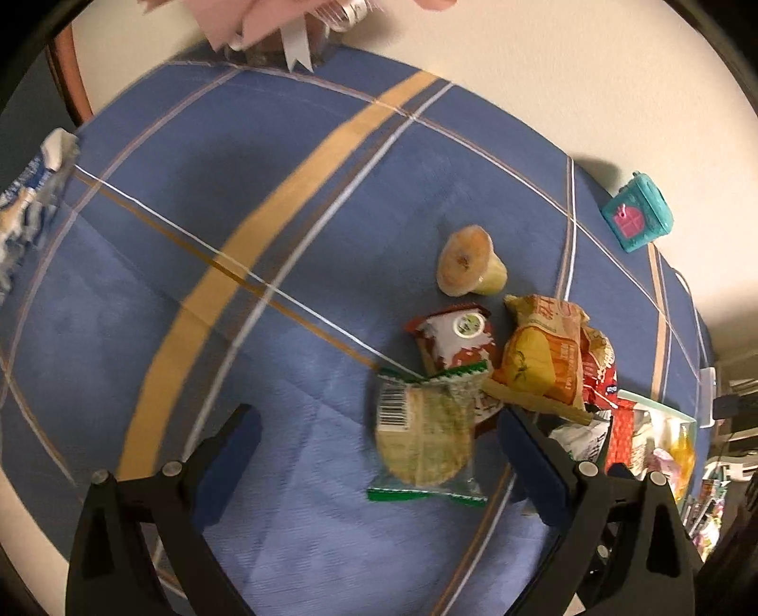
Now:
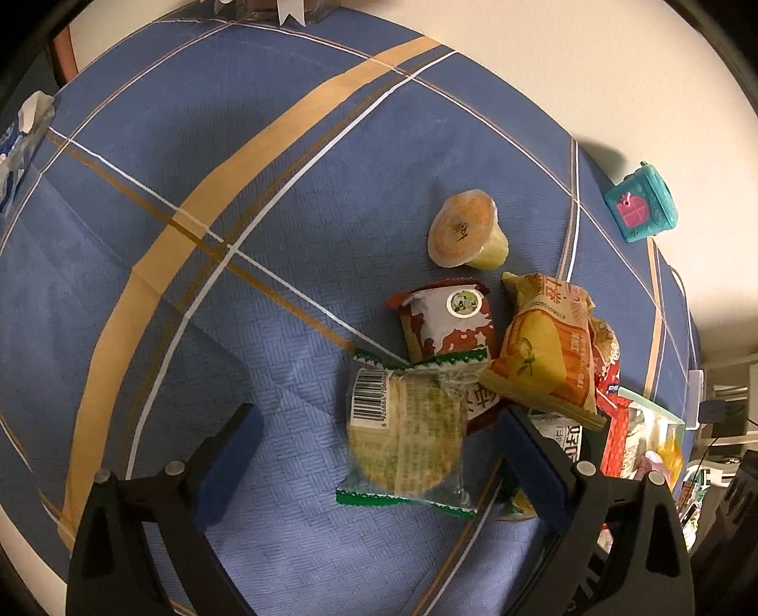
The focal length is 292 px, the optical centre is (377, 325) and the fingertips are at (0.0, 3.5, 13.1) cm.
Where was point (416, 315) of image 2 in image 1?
[429, 338]
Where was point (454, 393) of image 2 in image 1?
[461, 398]
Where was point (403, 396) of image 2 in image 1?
[420, 404]
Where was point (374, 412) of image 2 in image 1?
[398, 419]
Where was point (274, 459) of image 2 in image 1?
[312, 463]
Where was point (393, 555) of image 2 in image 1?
[417, 548]
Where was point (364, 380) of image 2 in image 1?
[388, 393]
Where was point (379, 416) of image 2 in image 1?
[401, 422]
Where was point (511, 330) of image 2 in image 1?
[509, 345]
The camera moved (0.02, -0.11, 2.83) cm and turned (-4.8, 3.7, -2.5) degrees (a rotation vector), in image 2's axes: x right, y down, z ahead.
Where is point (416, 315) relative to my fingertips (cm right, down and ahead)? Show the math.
Same point in image 1: (429, 338)
Lens distortion: small
With the camera's turn undone = (429, 338) rotated by (4.8, -3.7, 2.5) degrees = (410, 315)
Parallax in x = 410 - 416 = -6 px, too small to triangulate
Depth ≈ 13.4 cm
Right of the camera = (x - centre x) × depth / focal length = (416 - 377) × 13.4 / 292 = 1.8 cm
Down from the camera = (y - centre y) × depth / focal length = (315 - 325) × 13.4 / 292 = -0.5 cm
Offset = (right, down, depth) - fingertips = (1.8, -0.5, 13.4) - (0.0, 3.5, 13.1) = (1.8, -4.0, 0.3) cm
Between the fingers? no
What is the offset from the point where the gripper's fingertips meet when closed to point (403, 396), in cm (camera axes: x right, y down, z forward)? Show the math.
Same point in image 1: (420, 404)
Lens distortion: small
With the camera's turn undone = (420, 404) rotated by (4.8, -3.7, 2.5) degrees = (397, 379)
Parallax in y = 379 - 396 = -17 px
Pixels from centre = 379 - 325 = 54 px
Depth = (focal length × move down - pixels from centre × move ahead) / parallax = (292 × (-0.11) - 54 × 2.83) / (-17) = (-32.12 - 152.82) / (-17) = -184.94 / (-17) = 10.9 cm
Right of the camera = (x - centre x) × depth / focal length = (403 - 377) × 10.9 / 292 = 1.0 cm
Down from the camera = (y - centre y) × depth / focal length = (396 - 325) × 10.9 / 292 = 2.7 cm
Offset = (right, down, depth) - fingertips = (1.0, 2.7, 10.9) - (0.0, 3.5, 13.1) = (1.0, -0.8, -2.2) cm
Between the fingers? maybe
